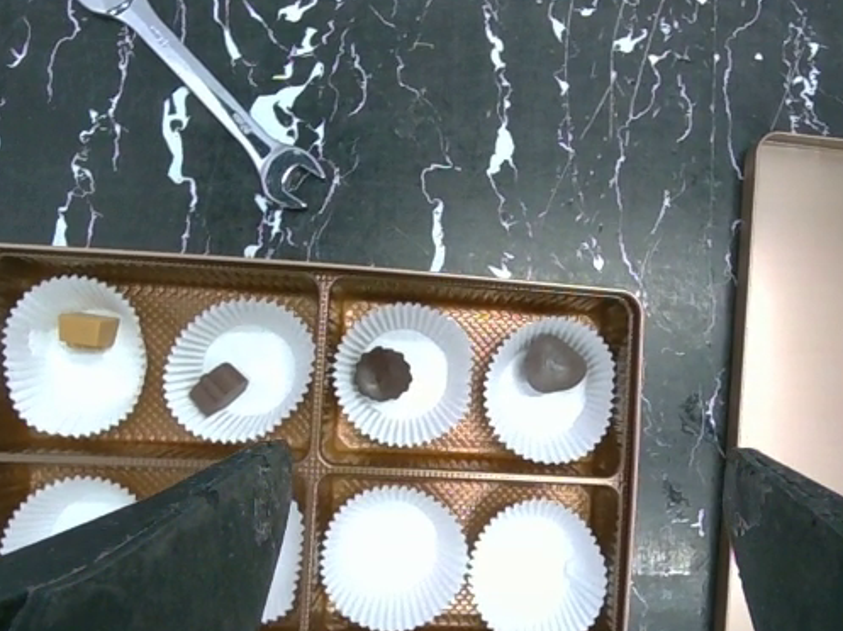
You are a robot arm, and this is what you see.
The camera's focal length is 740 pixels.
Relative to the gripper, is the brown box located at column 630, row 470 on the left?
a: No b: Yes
a
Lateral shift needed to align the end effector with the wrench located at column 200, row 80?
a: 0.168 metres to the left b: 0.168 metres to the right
a
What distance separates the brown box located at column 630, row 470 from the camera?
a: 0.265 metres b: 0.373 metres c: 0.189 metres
b
